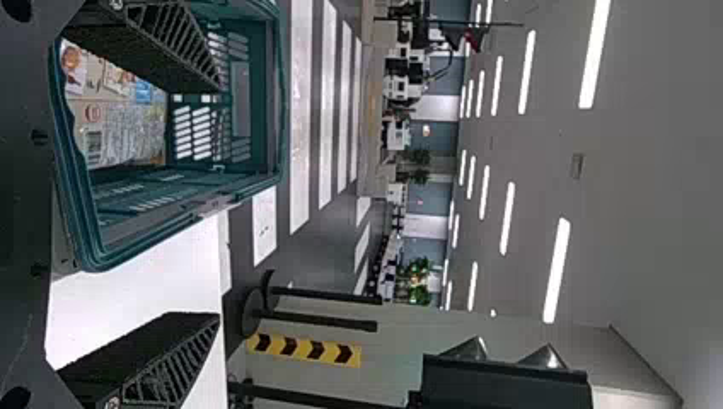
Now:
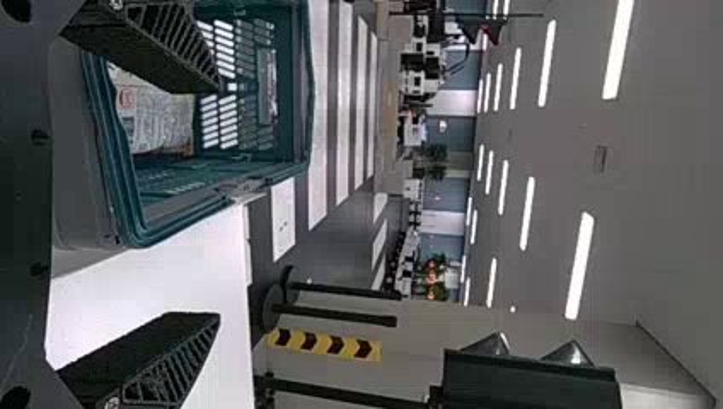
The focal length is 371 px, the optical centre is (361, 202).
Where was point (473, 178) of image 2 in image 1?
[455, 182]
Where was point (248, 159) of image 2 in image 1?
[221, 171]
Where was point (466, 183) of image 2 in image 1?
[449, 187]
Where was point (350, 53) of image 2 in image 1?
[334, 58]
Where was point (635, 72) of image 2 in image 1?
[609, 83]
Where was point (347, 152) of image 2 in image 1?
[329, 156]
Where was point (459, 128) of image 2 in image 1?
[442, 133]
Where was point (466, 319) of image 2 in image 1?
[445, 323]
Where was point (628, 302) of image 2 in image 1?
[602, 306]
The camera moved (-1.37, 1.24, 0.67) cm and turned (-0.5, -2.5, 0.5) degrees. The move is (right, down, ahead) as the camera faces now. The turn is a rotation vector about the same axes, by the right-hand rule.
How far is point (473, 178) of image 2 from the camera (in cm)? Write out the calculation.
In image 1: (455, 182)
Lens distortion: small
Corrected for the turn = (455, 182) rotated by (0.5, 2.5, -0.5) degrees = (472, 178)
Disparity in x = 472 - 473 = -1 px, too small to triangulate
Estimated depth ≈ 1247.4 cm
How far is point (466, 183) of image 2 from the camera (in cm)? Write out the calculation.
In image 1: (449, 187)
Lens distortion: small
Corrected for the turn = (449, 187) rotated by (0.5, 2.5, -0.5) degrees = (466, 183)
Disparity in x = 466 - 466 = 0 px, too small to triangulate
Estimated depth ≈ 1274.0 cm
